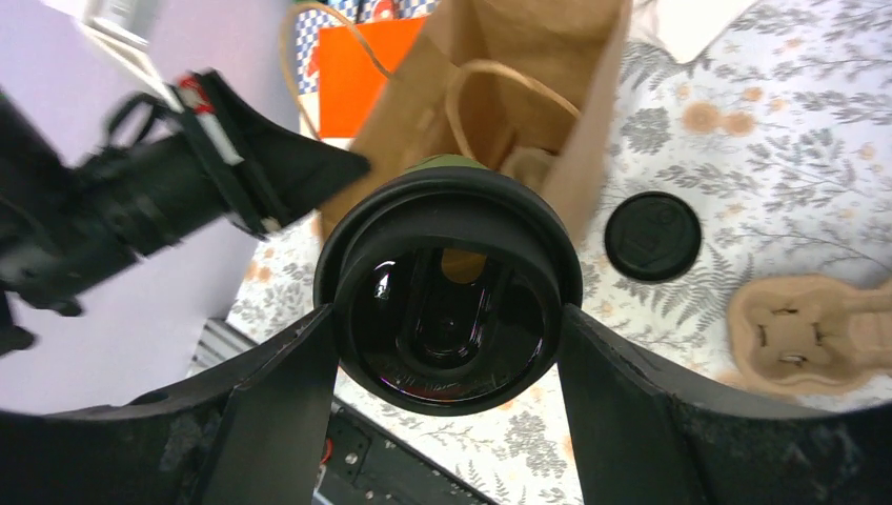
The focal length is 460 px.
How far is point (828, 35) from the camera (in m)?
0.499
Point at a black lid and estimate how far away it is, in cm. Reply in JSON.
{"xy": [651, 234], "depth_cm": 42.2}
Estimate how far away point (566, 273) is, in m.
0.143
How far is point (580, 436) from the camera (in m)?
0.119
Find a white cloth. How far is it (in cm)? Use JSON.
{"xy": [680, 25], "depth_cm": 52.9}
